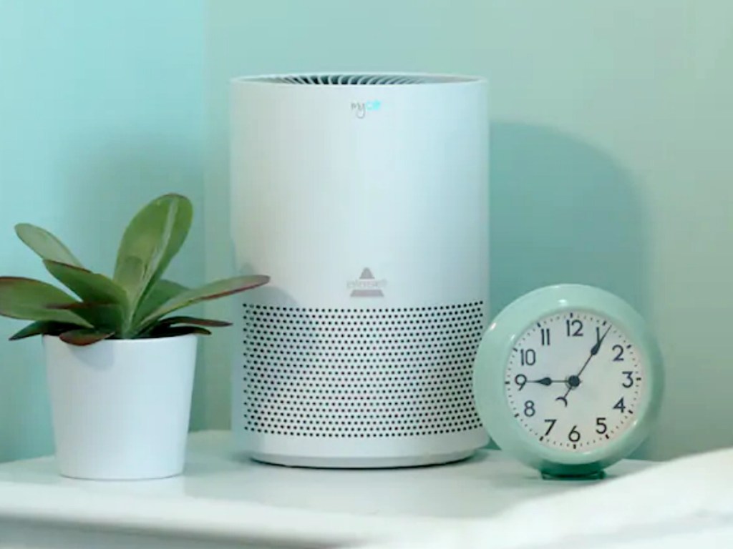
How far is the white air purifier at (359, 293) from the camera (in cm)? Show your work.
Edges: (359, 73), (359, 467)
Real span ≈ 31.9 cm
Span in pixels = 467 - 73 = 394 px
Focal length ≈ 2400 px
Depth = focal length · real span / span in pixels = 2400 · 31.9 / 394 = 194.3 cm
